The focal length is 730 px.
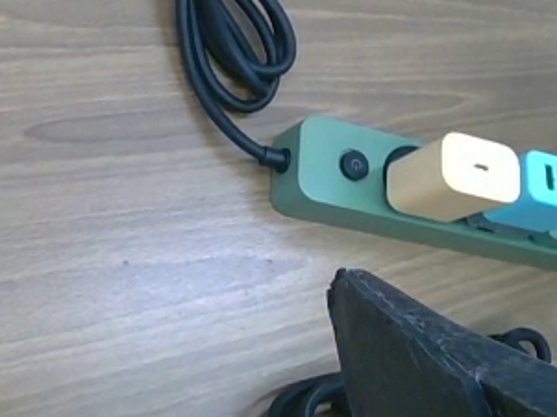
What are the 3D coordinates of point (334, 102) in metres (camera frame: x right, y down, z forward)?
(0.029, -0.058, 0.408)

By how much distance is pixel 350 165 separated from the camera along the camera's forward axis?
0.366 m

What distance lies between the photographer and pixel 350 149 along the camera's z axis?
14.57 inches

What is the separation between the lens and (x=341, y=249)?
38.7 cm

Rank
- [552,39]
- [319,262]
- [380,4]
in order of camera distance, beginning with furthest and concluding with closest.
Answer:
[552,39]
[380,4]
[319,262]

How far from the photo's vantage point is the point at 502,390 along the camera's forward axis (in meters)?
0.087

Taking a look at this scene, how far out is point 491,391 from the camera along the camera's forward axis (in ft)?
0.288

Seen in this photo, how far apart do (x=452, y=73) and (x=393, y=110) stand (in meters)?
0.054

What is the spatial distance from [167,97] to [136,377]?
0.138 meters

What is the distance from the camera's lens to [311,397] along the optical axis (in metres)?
0.326

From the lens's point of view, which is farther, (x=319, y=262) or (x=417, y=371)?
(x=319, y=262)

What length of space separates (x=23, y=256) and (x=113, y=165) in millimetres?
62

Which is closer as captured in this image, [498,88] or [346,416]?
[346,416]

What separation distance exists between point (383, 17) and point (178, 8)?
13.9 centimetres

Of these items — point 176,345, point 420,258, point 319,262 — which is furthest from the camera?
point 420,258

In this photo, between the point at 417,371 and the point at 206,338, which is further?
the point at 206,338

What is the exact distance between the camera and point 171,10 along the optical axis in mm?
375

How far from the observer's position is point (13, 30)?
1.089ft

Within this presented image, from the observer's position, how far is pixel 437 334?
108 millimetres

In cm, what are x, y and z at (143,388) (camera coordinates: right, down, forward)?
(-6.1, 8.1, 32.1)

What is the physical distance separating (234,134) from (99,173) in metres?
0.069

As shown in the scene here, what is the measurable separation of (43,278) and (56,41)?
4.59 inches

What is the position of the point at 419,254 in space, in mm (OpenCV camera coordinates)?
(75, 25, 410)
